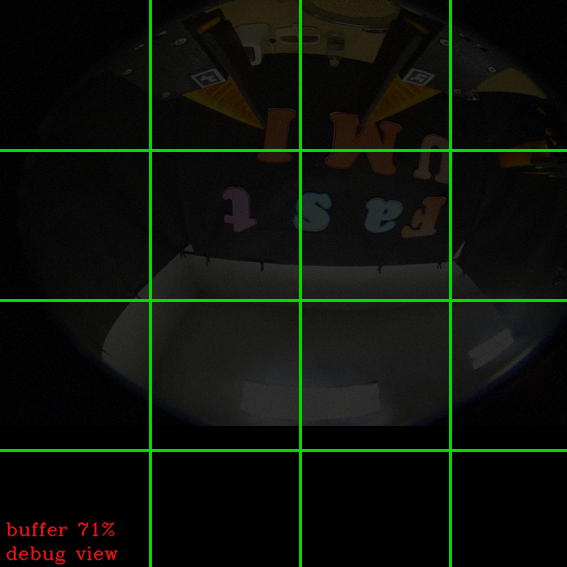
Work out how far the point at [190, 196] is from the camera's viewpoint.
The point at [190, 196] sits about 825mm away.
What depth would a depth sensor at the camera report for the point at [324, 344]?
Somewhere near 1547mm.
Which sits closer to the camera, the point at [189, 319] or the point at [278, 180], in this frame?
Closer: the point at [278, 180]
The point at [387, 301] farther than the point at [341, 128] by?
It's 1153mm farther away.
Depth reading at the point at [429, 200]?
Roughly 689mm.
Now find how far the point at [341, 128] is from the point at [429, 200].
Roughly 557mm in a straight line.
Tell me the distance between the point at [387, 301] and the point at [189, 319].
I get 2409mm.
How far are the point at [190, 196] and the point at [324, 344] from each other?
Roughly 2013mm in a straight line.
